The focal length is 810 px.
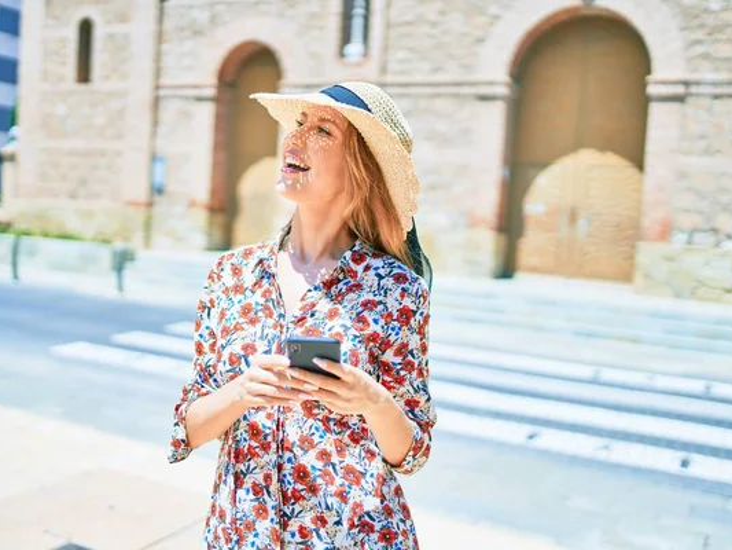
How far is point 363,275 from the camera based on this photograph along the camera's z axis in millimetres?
1977

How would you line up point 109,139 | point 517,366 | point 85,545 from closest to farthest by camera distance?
point 85,545, point 517,366, point 109,139

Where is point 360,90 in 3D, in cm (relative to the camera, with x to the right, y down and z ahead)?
(-1, -46, 201)

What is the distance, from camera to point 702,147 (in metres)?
12.9

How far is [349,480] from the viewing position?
184 centimetres

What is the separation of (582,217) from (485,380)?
22.1ft

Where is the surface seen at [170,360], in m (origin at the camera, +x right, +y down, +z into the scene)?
(-2.09, 0.92, 8.70)

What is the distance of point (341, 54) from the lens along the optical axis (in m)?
15.7

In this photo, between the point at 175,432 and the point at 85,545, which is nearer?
the point at 175,432

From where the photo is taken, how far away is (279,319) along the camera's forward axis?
76.7 inches

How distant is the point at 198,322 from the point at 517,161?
13.4 metres

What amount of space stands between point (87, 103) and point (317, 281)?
18.3 metres

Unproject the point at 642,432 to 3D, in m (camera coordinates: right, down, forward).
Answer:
(2.32, 1.32, 6.84)

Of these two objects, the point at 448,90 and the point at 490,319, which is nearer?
the point at 490,319

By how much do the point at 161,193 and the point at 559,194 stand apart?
28.3 feet

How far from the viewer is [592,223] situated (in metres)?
14.4

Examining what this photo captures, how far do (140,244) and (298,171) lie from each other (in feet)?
55.0

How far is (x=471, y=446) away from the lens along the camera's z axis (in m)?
6.30

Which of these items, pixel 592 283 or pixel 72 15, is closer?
pixel 592 283

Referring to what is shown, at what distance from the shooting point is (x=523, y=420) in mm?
7124

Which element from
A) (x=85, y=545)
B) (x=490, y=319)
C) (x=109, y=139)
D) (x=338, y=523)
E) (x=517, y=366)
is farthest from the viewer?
(x=109, y=139)

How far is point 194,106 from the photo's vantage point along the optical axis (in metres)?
17.5

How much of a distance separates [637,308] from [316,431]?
34.8 feet
